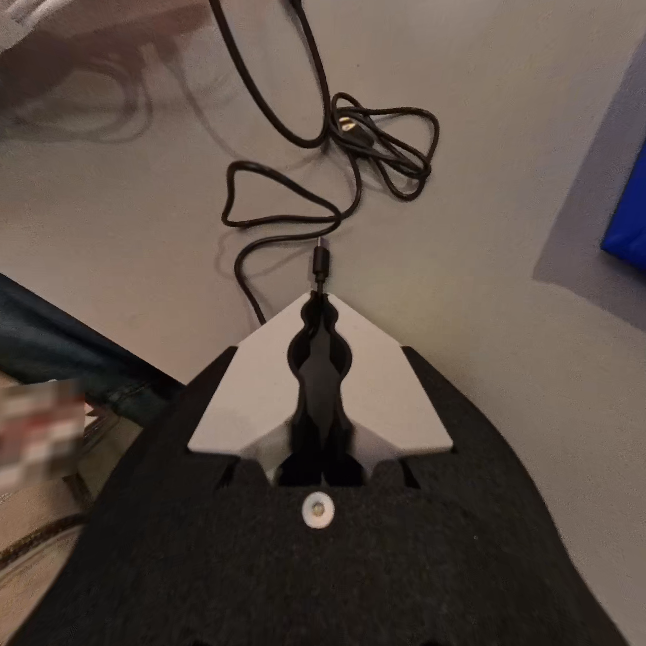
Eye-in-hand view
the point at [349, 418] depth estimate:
70 mm
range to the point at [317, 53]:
181 mm
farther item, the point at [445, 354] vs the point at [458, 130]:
the point at [458, 130]
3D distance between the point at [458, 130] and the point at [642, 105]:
140 mm
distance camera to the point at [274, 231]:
161 mm
